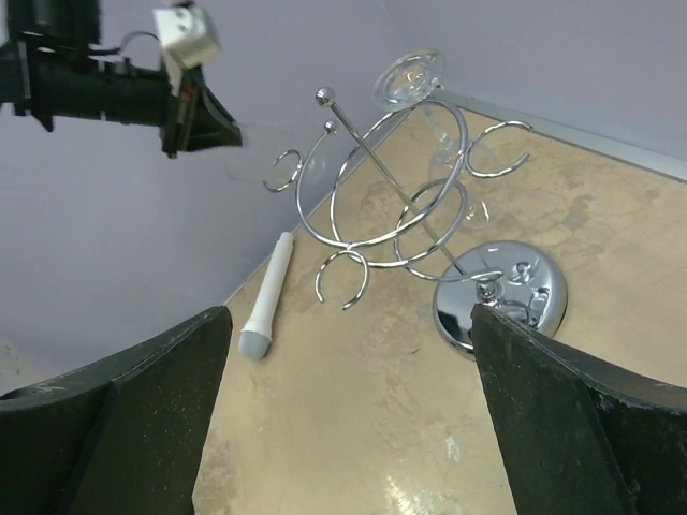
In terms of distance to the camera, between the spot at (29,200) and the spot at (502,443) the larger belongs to the spot at (29,200).
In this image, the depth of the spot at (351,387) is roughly 21 inches.
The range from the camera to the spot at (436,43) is 27 inches.
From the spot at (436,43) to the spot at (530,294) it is 18 inches.
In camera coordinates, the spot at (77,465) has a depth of 3 inches.
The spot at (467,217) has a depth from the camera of 22 inches.
